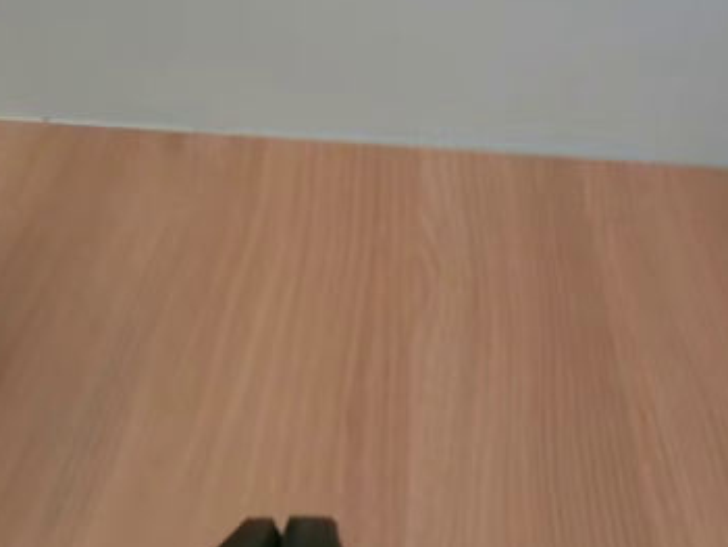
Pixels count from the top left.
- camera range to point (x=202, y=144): 429 mm.
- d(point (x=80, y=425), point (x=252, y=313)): 83 mm.
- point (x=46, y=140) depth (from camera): 428 mm.
